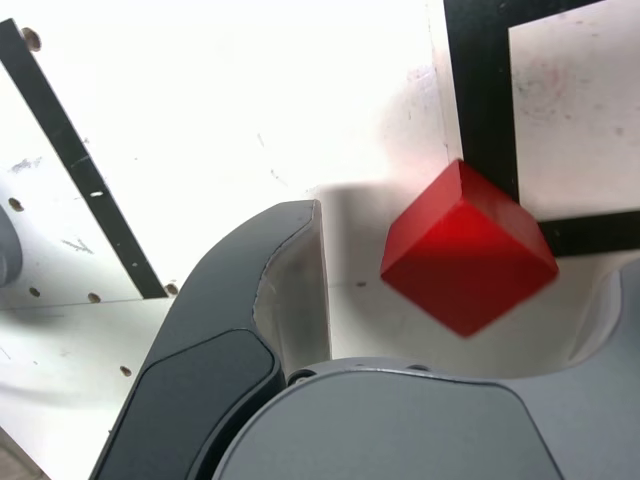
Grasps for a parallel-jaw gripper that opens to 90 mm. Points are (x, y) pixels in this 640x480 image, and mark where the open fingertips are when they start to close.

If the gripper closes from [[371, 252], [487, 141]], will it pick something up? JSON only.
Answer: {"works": true}

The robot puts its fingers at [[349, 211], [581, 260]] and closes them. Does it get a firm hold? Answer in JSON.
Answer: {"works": true}

